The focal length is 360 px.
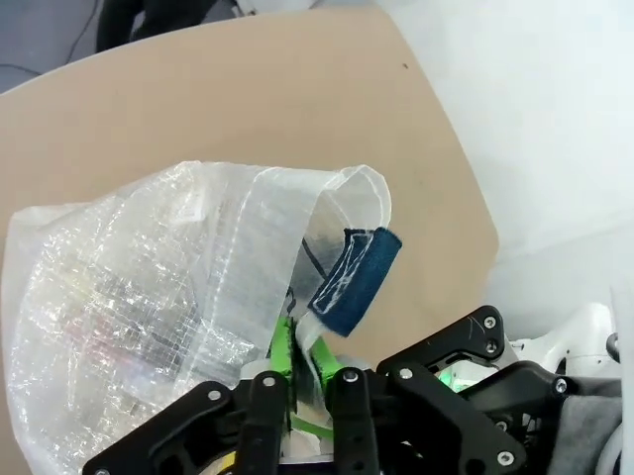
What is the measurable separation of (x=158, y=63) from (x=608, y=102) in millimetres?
1138

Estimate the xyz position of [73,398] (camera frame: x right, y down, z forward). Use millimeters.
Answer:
(-179, 102, 197)

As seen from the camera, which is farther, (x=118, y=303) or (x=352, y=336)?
(x=352, y=336)

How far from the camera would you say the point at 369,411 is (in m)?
0.09

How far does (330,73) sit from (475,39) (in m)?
0.81

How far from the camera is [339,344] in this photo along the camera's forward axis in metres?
0.40

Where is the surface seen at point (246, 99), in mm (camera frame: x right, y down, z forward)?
(-87, -173, 366)

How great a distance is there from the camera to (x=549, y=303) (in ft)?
3.96

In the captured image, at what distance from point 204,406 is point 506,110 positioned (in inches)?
48.33

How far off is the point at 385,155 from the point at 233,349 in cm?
43.8

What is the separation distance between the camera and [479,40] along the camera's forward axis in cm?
93.6

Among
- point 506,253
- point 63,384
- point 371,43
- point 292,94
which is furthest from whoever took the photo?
point 506,253

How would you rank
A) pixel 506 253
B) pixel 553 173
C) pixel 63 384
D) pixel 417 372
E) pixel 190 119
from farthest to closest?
pixel 506 253, pixel 553 173, pixel 190 119, pixel 63 384, pixel 417 372

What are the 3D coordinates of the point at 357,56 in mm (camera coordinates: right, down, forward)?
(52, -316, 508)

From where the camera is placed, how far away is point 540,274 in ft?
3.89

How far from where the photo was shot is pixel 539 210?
1093 millimetres

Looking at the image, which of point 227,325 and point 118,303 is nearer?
point 227,325

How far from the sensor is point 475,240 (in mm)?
683

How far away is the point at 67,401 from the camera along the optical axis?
0.642 feet

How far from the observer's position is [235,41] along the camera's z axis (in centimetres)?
36.4

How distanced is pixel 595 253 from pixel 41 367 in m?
1.41

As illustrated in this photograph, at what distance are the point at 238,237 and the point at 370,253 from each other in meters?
0.06

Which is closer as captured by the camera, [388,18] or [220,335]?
[220,335]
